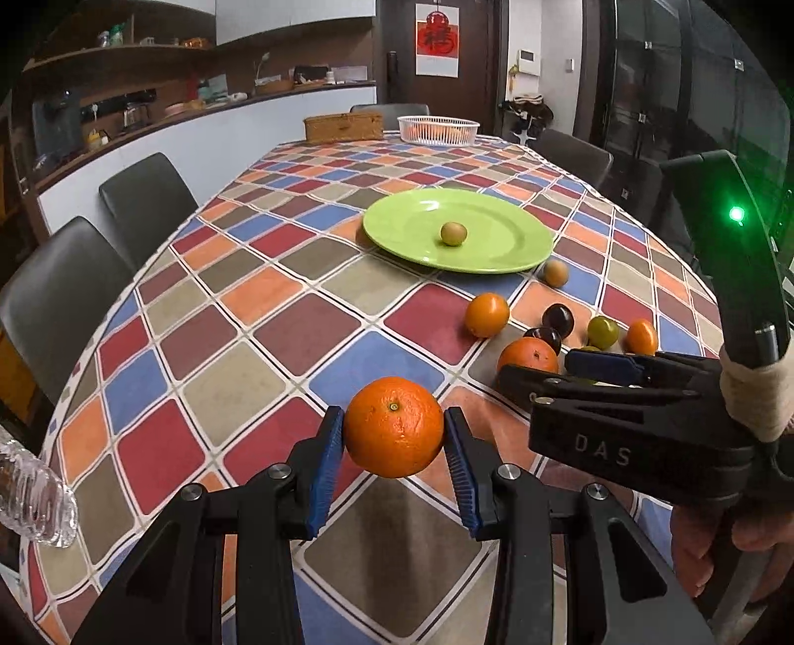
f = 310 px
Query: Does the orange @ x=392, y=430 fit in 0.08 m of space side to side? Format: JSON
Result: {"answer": true}
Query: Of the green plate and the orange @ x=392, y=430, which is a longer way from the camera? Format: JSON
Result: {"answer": "green plate"}
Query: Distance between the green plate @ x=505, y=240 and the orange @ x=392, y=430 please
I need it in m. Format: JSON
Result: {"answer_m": 0.289}
